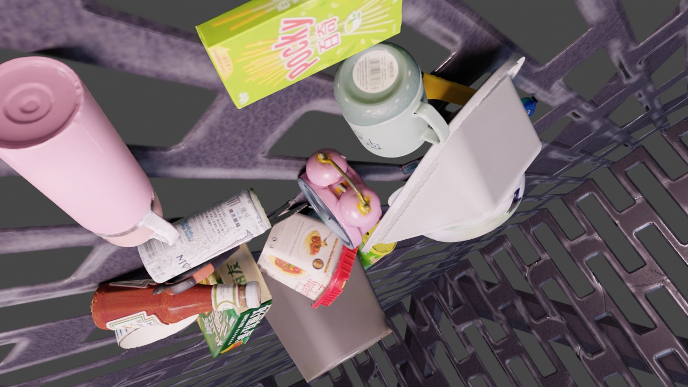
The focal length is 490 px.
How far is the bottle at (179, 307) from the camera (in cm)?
63.4
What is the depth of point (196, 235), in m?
0.554
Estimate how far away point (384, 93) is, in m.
0.437
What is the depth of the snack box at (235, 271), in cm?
77.3
